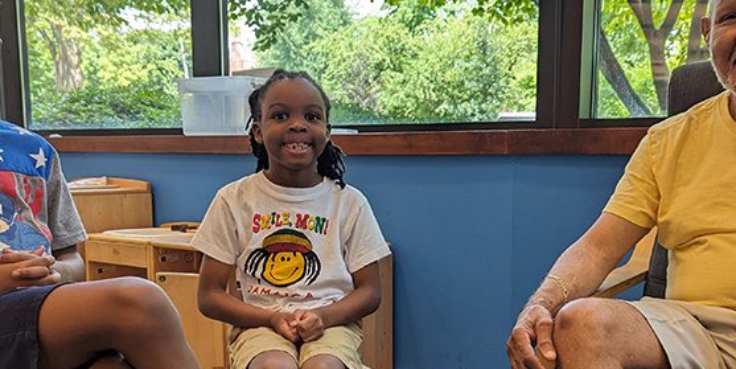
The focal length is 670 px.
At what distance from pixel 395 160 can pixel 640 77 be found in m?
0.72

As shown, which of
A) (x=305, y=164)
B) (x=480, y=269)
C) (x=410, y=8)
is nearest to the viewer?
(x=305, y=164)

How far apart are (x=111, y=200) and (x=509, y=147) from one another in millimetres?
1550

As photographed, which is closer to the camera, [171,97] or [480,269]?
[480,269]

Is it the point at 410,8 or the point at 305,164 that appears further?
the point at 410,8

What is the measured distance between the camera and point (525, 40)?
1.96 meters

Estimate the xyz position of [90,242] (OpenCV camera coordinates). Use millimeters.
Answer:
(-940, 197, 2283)

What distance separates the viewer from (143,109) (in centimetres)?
291

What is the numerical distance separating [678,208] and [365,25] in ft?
4.54

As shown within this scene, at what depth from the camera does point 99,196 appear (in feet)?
8.20

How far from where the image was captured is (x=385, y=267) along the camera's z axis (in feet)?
6.47

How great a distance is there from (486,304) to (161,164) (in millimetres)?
1414

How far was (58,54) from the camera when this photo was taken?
125 inches

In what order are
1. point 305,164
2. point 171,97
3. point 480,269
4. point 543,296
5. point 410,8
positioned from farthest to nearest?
point 171,97
point 410,8
point 480,269
point 305,164
point 543,296

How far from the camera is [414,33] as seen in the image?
86.1 inches

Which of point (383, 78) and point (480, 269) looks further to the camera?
point (383, 78)

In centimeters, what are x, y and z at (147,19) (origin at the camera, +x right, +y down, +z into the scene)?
(-94, -71, 287)

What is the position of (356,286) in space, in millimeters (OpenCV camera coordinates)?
(-24, 210, 1376)

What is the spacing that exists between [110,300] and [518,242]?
1138 millimetres

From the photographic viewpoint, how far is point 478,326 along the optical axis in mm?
1872

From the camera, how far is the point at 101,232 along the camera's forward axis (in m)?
2.50

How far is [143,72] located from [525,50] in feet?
5.64

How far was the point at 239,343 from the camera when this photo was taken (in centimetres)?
126
